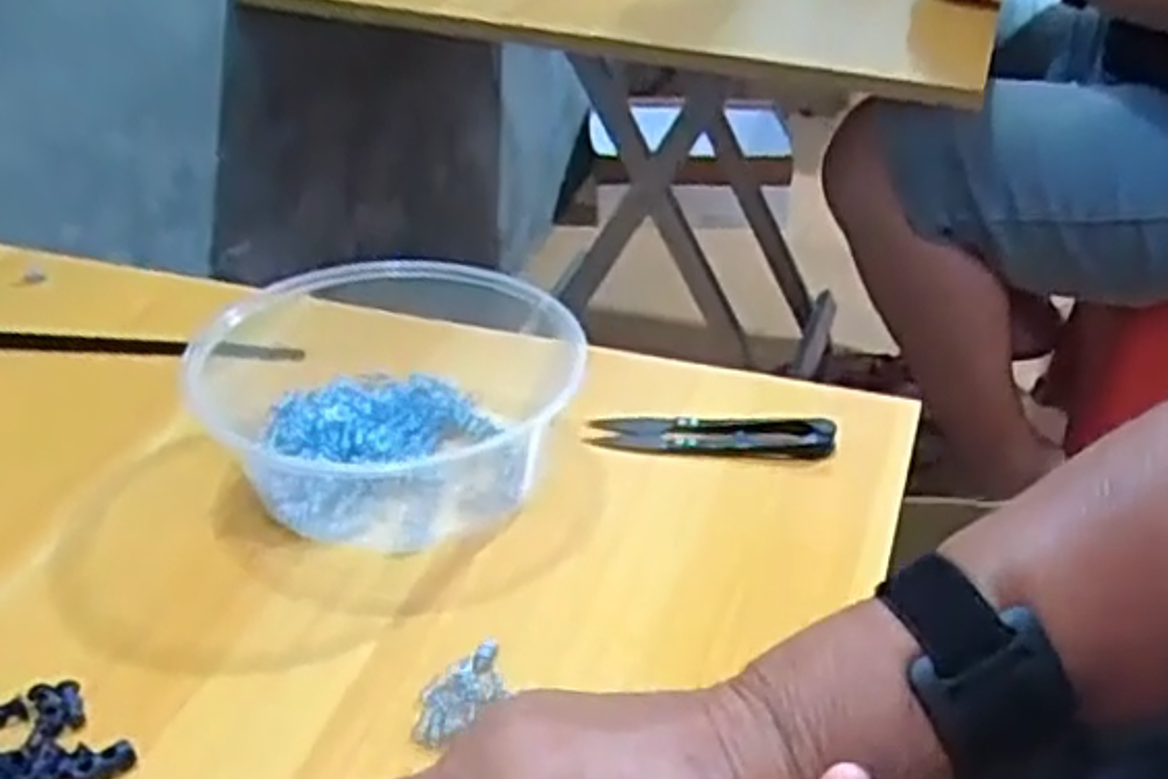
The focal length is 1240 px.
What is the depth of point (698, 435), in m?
0.52
